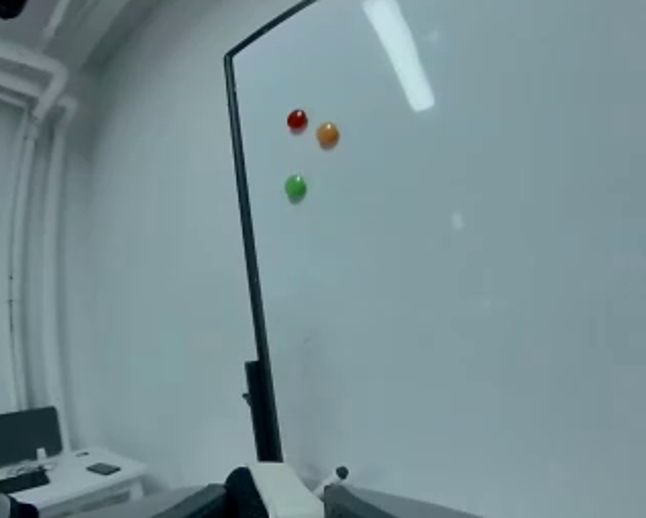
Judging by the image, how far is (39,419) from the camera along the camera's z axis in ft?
3.109

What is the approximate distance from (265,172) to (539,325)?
1.284ft

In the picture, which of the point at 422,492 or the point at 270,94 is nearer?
the point at 422,492

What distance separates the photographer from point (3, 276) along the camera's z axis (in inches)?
42.40

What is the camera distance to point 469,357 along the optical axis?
0.936 ft

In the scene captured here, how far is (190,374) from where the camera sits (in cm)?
96.3

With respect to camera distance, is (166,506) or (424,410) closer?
(166,506)

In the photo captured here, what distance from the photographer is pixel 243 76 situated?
1.708 ft

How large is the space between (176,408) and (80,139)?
1866mm

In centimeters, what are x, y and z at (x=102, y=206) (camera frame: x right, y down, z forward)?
(-121.2, -35.0, 151.3)

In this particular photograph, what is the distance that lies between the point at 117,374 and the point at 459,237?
5.060ft

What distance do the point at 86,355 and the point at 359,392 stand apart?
66.28 inches

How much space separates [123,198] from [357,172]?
1.461 meters

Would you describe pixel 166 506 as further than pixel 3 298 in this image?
No

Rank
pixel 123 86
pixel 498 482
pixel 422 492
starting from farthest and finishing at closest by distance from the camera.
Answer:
pixel 123 86
pixel 422 492
pixel 498 482

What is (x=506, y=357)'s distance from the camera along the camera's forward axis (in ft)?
0.881

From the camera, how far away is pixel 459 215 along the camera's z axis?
316 mm

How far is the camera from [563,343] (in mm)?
247

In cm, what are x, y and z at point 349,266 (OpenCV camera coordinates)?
(3.1, 0.8, 36.7)

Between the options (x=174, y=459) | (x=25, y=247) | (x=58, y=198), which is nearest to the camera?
(x=174, y=459)

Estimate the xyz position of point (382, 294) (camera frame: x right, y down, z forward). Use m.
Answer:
(0.066, 0.038, 0.341)

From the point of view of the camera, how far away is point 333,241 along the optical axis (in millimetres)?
383

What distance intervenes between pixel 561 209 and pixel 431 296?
0.155 meters
